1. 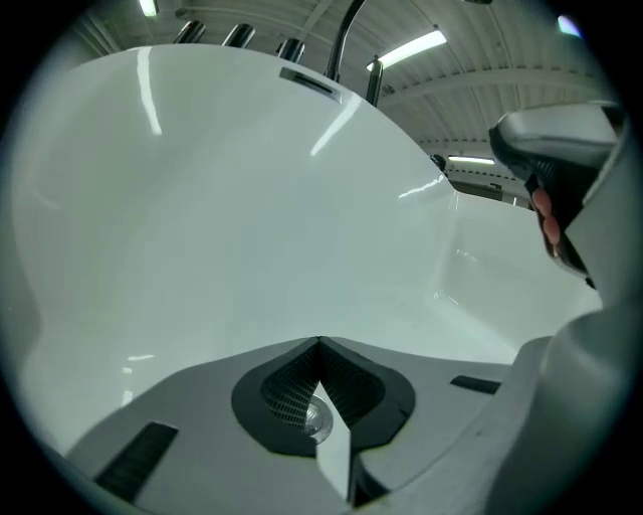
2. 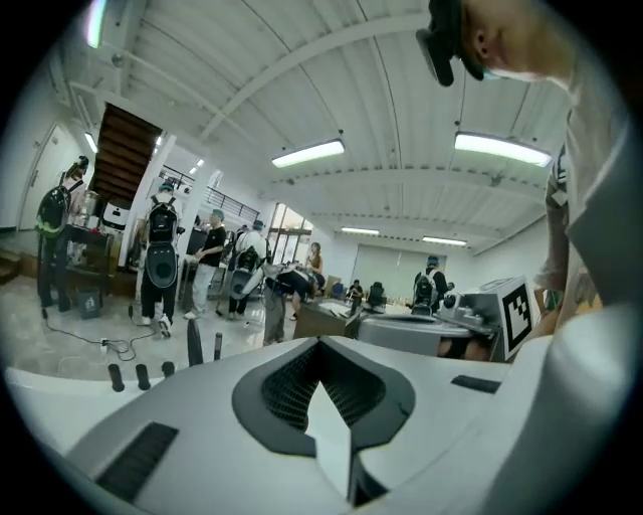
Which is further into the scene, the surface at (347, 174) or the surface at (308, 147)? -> the surface at (347, 174)
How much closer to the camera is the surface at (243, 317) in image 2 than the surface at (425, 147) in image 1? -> 0.7 metres
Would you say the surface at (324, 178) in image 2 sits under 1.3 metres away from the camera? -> no
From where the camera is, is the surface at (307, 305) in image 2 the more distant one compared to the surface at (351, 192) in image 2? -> no
